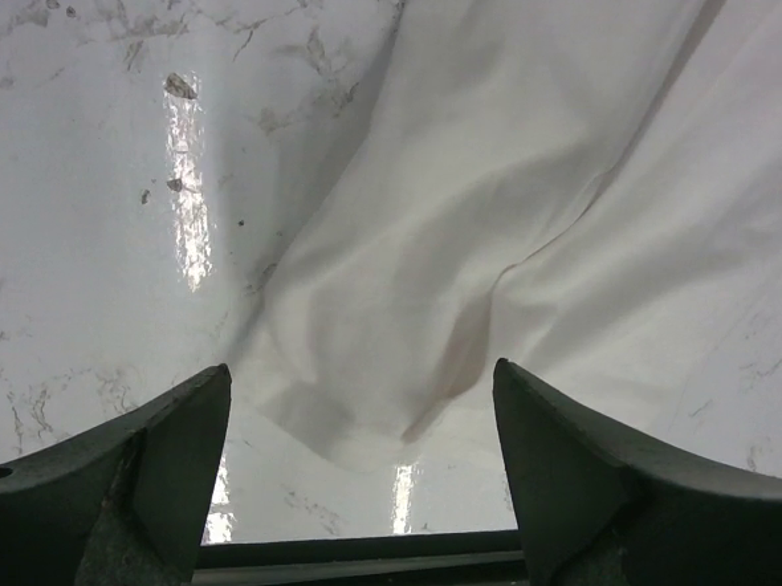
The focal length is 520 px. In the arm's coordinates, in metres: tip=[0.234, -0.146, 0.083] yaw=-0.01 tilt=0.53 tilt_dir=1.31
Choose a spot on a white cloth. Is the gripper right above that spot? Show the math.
White cloth: pixel (553, 203)
Spot straight below the gripper: (336, 294)
Gap right in the image ≈ 0.089 m
Gap up in the image ≈ 0.036 m
Image right, in the arm's axes = (cos(yaw), sin(yaw)) = (cos(-0.01), sin(-0.01)) = (1.000, -0.010)
Image up, in the arm's axes = (-sin(yaw), cos(yaw)) = (0.010, 1.000)
Move = gap right × image right + gap up × image up = 0.089 × (1.000, -0.010) + 0.036 × (0.010, 1.000) = (0.089, 0.035) m
Target = tip + move = (0.234, -0.146) + (0.089, 0.035) = (0.323, -0.111) m
Distance to move = √(0.089² + 0.035²) = 0.096 m
Lined up (within 0.02 m)? 0.096 ≥ 0.02, so no
